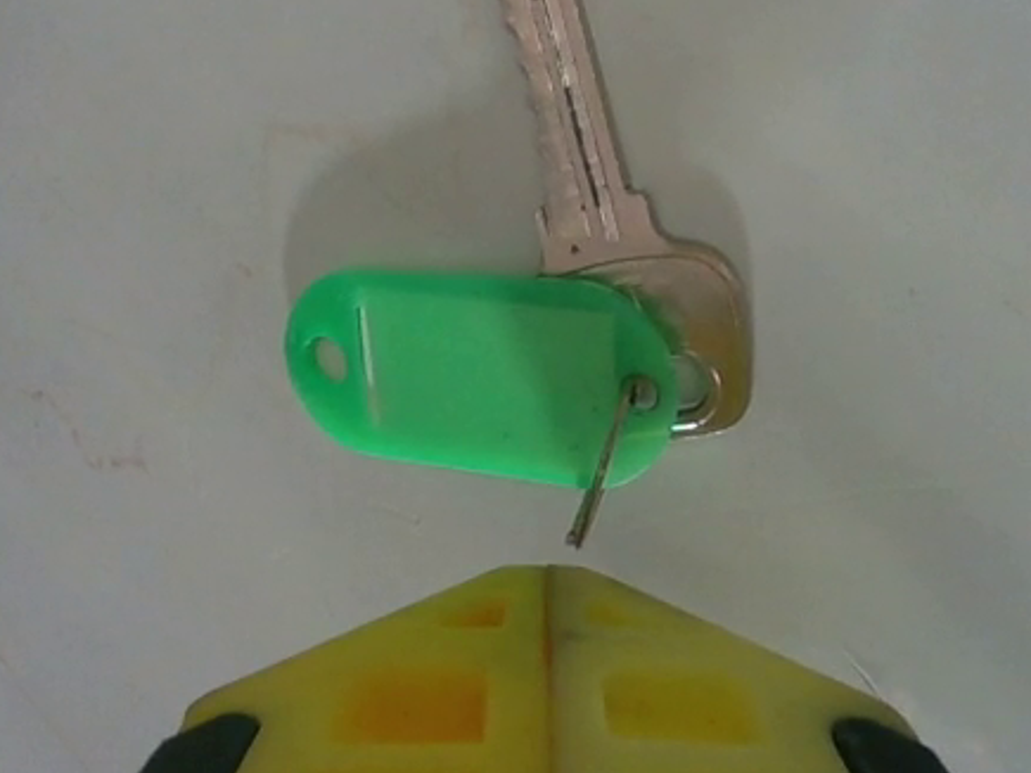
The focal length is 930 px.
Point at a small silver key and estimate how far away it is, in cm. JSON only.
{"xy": [598, 231], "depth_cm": 9.5}
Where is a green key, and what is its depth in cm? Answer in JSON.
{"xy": [498, 375], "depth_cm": 9.8}
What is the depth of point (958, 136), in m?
0.081
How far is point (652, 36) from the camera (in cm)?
9.0
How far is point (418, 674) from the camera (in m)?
0.071
